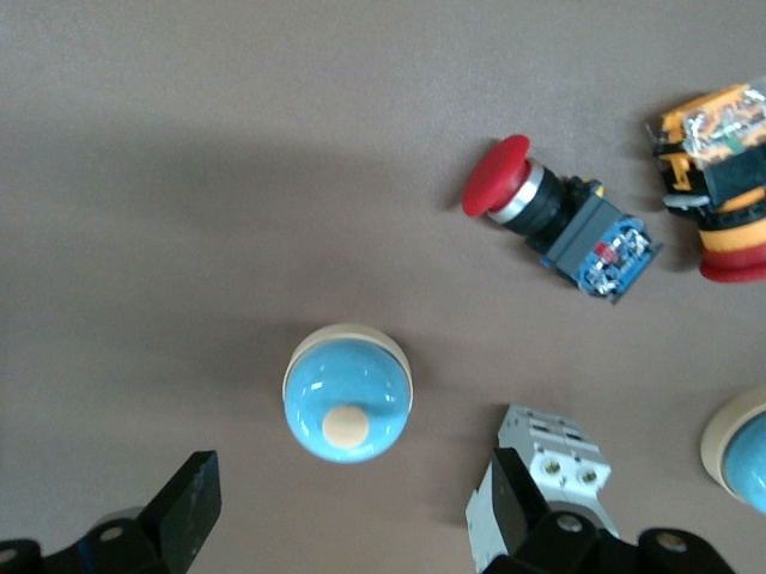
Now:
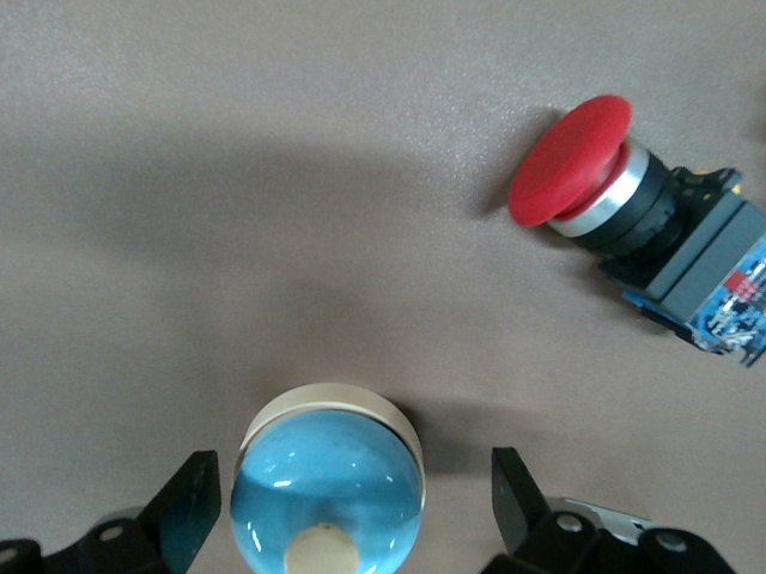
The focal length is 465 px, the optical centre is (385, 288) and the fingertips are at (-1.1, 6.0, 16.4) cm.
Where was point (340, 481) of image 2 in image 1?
[356, 382]
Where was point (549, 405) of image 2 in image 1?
[498, 339]
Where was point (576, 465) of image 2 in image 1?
[518, 381]
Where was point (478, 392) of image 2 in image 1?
[448, 329]
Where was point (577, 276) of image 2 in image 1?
[512, 249]
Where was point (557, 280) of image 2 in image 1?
[499, 252]
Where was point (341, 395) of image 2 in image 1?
[355, 330]
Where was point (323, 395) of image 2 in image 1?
[343, 329]
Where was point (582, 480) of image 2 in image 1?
[522, 391]
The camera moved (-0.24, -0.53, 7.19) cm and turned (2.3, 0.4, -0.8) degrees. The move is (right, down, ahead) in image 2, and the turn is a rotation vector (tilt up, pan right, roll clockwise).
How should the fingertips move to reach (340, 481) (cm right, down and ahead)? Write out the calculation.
Same point in image 1: (356, 382)
Lens distortion: small
Without the rotation = (356, 382) rotated by (-2.3, -0.4, 0.8) degrees = (351, 401)
Disparity in y = 401 - 481 = -80 px
Pixels from centre = 401 - 288 = 113 px
Depth = (focal length * move down - pixels from centre * move ahead) / disparity = (465 * (-0.53) - 113 * 7.19) / (-80) = (-246.45 - 812.47) / (-80) = -1058.92 / (-80) = 13.2 cm
Right of the camera = (x - centre x) * depth / focal length = (340 - 385) * 13.2 / 465 = -1.3 cm
Down from the camera = (y - centre y) * depth / focal length = (481 - 288) * 13.2 / 465 = 5.5 cm
Offset = (right, down, depth) - fingertips = (-1.3, 5.5, 13.2) - (-1.1, 6.0, 16.4) = (-0.2, -0.5, -3.2) cm
Between the fingers? maybe
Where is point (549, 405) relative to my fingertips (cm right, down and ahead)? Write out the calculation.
Same point in image 1: (498, 339)
Lens distortion: small
Without the rotation = (498, 339) rotated by (-2.3, -0.4, 0.8) degrees = (494, 359)
Disparity in x = 494 - 549 = -55 px
Pixels from centre = 494 - 385 = 109 px
Depth = (focal length * move right - pixels from centre * move ahead) / disparity = (465 * (-0.24) - 109 * 7.19) / (-55) = (-111.6 - 783.71) / (-55) = -895.31 / (-55) = 16.3 cm
Right of the camera = (x - centre x) * depth / focal length = (549 - 385) * 16.3 / 465 = 5.7 cm
Down from the camera = (y - centre y) * depth / focal length = (405 - 288) * 16.3 / 465 = 4.1 cm
Offset = (right, down, depth) - fingertips = (5.7, 4.1, 16.3) - (-1.1, 6.0, 16.4) = (6.8, -1.9, -0.1) cm
Between the fingers? no
